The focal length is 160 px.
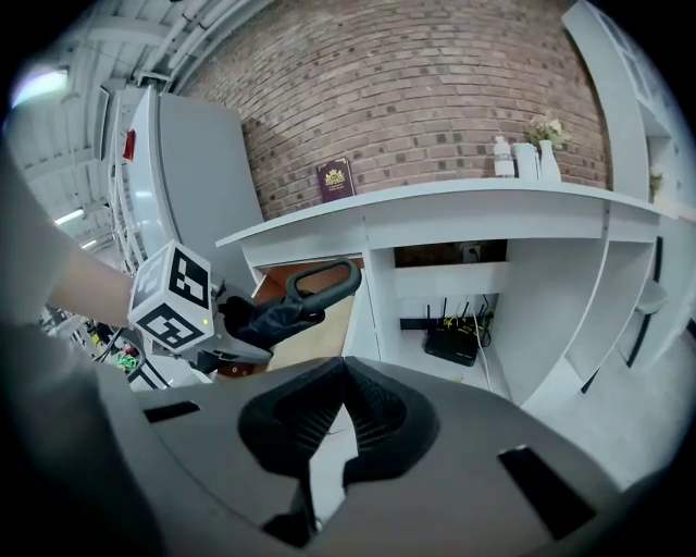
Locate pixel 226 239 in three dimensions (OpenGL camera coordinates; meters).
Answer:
(-0.257, 0.084, -0.307)

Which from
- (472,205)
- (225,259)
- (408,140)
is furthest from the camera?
(225,259)

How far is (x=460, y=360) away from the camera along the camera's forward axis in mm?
632

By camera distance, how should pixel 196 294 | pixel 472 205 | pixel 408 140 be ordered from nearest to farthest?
pixel 196 294
pixel 472 205
pixel 408 140

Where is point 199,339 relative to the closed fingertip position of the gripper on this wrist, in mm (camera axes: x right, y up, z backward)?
(-134, -7, -16)

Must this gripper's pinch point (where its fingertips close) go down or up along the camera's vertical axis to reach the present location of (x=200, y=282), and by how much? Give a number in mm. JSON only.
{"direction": "up", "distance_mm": 49}

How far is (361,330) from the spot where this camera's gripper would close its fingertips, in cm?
17.5

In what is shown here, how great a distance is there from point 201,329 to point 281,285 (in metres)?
0.345

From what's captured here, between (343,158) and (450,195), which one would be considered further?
(343,158)

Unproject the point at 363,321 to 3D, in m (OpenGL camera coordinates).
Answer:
(0.034, -0.078, -0.287)

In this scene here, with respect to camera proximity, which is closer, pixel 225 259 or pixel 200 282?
pixel 200 282

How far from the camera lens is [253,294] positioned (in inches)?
15.65

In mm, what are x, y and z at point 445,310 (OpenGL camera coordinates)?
(539, -174, -789)

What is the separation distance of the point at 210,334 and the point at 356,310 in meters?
0.203

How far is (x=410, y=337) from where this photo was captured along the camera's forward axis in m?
0.869

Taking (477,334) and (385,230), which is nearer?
(385,230)

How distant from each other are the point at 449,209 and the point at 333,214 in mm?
187

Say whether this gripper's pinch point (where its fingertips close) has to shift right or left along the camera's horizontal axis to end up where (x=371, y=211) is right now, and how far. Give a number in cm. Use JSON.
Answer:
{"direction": "right", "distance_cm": 5.0}

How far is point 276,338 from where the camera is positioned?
0.700 ft

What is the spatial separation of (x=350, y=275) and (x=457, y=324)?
0.868m

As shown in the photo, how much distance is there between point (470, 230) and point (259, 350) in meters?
0.367

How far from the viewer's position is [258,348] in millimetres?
206

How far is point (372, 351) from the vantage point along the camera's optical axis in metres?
0.342

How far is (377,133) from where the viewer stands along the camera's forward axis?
58.6 centimetres

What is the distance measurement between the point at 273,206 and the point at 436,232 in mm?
958

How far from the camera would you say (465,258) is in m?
0.703

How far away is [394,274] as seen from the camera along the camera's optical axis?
65.8cm
